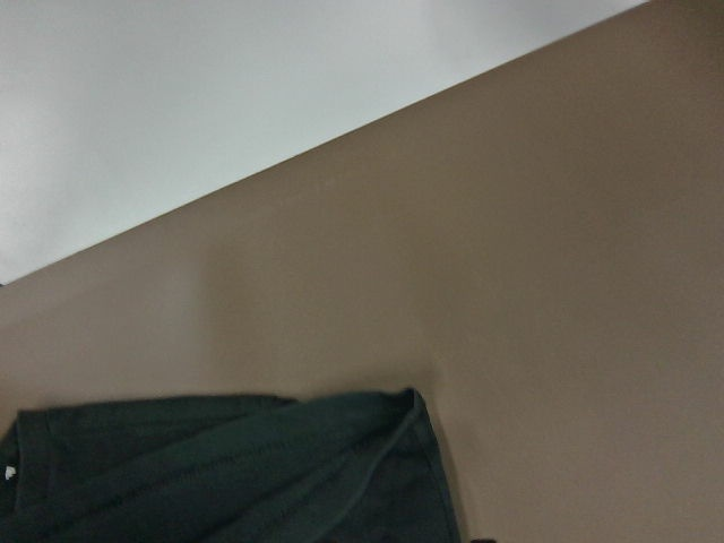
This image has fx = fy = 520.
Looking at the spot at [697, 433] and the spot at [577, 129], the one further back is the spot at [577, 129].
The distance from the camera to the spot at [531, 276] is 13 inches.
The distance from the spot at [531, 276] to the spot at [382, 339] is 4 inches.
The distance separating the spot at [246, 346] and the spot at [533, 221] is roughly 8 inches.
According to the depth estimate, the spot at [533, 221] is 13 inches from the camera.
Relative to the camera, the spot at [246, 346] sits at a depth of 13 inches.
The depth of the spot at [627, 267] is 13 inches.
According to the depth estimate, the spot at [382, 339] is 13 inches from the camera.
